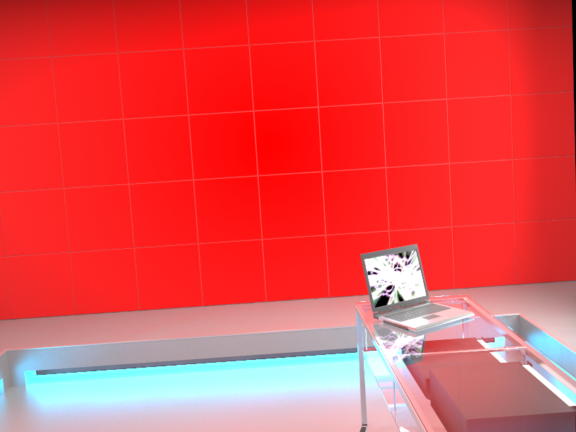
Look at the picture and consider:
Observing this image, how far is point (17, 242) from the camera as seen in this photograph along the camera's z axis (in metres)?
4.86

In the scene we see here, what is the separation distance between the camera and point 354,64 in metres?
4.79

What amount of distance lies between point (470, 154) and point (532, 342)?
156 cm

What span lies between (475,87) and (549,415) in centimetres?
352

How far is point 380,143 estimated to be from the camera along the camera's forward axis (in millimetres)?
4865

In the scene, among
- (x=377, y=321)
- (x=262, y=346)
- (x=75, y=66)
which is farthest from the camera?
(x=75, y=66)

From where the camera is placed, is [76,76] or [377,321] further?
[76,76]

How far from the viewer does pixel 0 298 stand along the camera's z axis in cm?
490

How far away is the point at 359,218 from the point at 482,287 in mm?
1125

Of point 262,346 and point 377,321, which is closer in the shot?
point 377,321

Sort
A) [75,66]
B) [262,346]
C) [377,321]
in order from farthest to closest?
[75,66], [262,346], [377,321]

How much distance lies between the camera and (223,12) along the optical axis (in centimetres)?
471

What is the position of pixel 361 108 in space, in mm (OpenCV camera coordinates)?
(565, -831, 4827)

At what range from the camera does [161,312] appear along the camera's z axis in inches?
191

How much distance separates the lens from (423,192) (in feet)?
16.1

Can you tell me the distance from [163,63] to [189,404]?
252cm

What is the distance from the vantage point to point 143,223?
16.0 feet

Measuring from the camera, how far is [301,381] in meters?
3.95

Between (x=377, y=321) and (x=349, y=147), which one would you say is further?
(x=349, y=147)

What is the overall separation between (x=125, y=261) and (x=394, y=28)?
9.02 feet

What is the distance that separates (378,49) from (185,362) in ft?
8.93

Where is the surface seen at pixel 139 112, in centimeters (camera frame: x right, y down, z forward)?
(-114, -79, 478)

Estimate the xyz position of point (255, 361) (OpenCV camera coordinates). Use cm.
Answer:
(-22, 101, 436)
